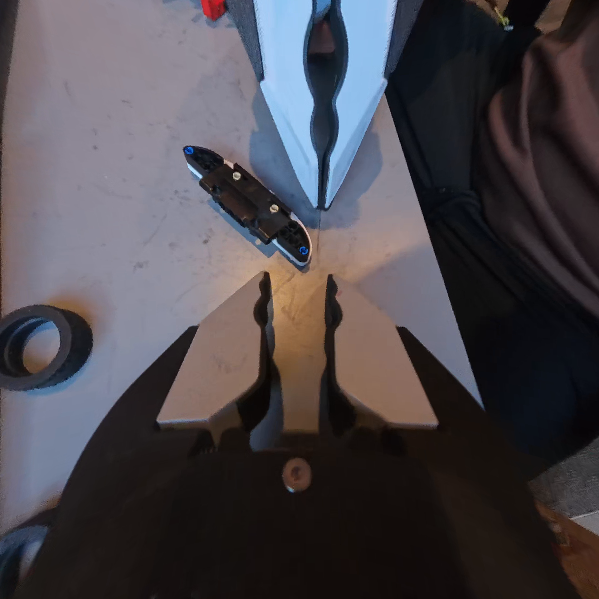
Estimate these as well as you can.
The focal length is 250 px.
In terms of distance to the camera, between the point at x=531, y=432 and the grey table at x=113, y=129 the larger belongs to the point at x=531, y=432.
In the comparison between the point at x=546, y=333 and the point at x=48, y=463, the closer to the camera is the point at x=48, y=463.
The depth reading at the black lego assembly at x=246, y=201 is 15.1 centimetres.
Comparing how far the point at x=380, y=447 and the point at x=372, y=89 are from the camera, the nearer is the point at x=380, y=447.
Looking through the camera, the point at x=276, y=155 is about 17.6 centimetres away.
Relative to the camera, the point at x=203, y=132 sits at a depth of 17.7 centimetres.
